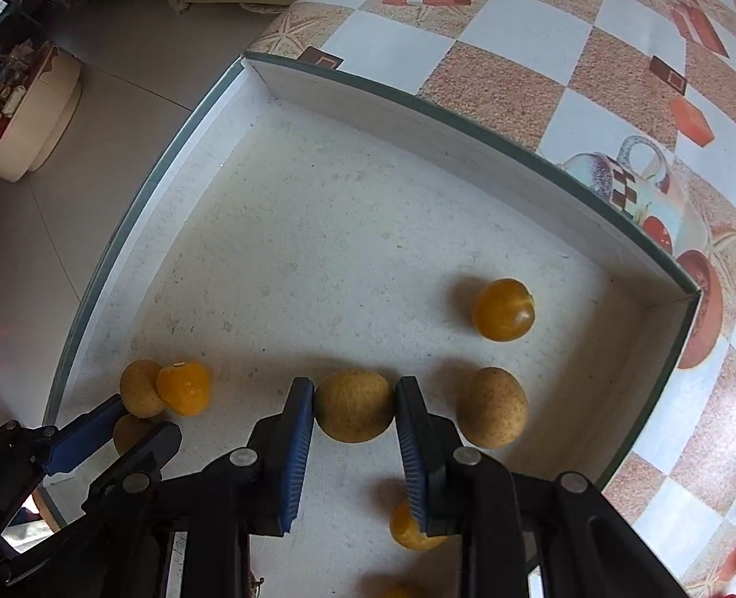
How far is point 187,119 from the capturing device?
13.3 centimetres

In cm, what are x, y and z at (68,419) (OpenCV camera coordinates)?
(-17.5, 7.1, 14.9)

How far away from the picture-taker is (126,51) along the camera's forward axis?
1170 mm

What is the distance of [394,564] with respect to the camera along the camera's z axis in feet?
0.40

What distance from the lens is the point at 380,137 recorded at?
0.14 m

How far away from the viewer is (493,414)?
4.02 inches

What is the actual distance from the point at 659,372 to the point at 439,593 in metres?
0.12

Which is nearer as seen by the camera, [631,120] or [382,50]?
[631,120]

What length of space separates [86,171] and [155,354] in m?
1.49

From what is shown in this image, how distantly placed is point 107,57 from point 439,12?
83.23 inches

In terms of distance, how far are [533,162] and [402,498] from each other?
0.425 feet

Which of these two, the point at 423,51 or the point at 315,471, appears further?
the point at 423,51

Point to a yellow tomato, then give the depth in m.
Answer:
[503,309], 0.111 m

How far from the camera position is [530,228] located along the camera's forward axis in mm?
128

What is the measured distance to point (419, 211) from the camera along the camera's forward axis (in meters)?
0.14

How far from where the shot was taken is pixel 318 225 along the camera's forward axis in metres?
0.15

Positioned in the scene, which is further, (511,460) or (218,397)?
(218,397)

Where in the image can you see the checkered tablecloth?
(567, 15)

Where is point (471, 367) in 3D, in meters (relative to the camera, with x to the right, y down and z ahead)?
(0.038, 0.025, 0.127)

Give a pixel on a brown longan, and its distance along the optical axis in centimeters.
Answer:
[354,406], 10.9 centimeters
